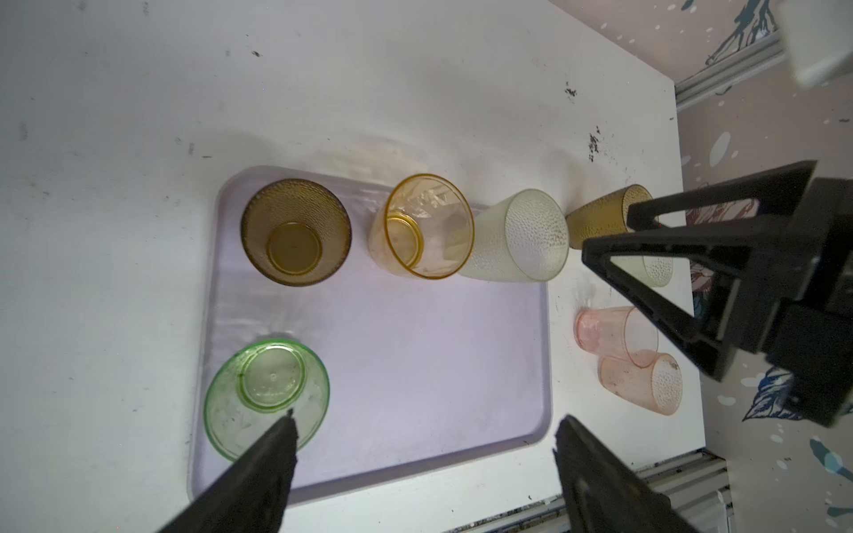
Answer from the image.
How much farther forward along the approach axis is the lilac tray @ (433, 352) than the fingertips (meters)?
Looks like 0.195 meters.
In the photo, does the lilac tray appear to the left of the hand? (Y/N)
N
